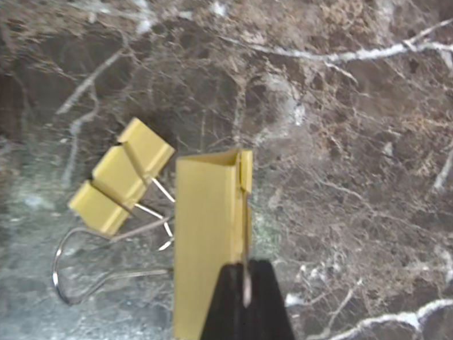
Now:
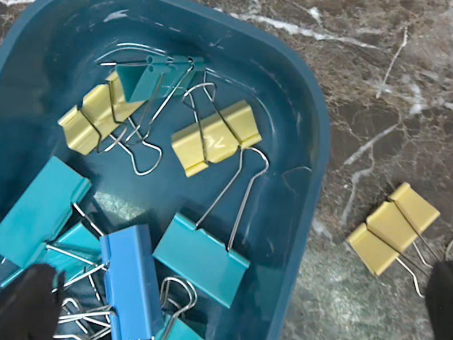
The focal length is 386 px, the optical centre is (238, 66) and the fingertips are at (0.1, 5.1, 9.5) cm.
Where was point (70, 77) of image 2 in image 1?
out of view
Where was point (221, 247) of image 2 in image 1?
out of view
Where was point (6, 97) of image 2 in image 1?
out of view
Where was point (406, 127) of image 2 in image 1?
[134, 51]
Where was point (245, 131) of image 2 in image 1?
out of view
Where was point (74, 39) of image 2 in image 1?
out of view
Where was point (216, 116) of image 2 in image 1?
out of view
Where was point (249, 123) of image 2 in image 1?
out of view
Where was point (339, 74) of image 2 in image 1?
[32, 0]
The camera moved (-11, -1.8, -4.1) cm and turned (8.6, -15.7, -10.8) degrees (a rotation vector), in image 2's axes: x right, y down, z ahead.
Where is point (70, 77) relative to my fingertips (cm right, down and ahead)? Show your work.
Same point in image 1: out of view, so can't triangulate
Depth by eye ≈ 23.9 cm
Right of the camera = (x - centre x) * depth / focal length = (70 - 238) * 23.9 / 386 = -10.4 cm
Down from the camera = (y - centre y) * depth / focal length = (77 - 66) * 23.9 / 386 = 0.7 cm
From the fingertips = (right, down, depth) - fingertips = (-10.4, 0.7, 23.9) - (0.1, 5.1, 9.5) = (-10.5, -4.4, 14.4) cm
Between the fingers? no
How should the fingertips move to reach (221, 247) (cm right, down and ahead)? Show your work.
Same point in image 1: out of view, so can't triangulate
Depth by eye ≈ 22.2 cm
Right of the camera ≈ -1.0 cm
Down from the camera ≈ 9.7 cm
From the fingertips = (right, down, depth) - fingertips = (-1.0, 9.7, 22.2) - (0.1, 5.1, 9.5) = (-1.1, 4.6, 12.7) cm
Between the fingers? no
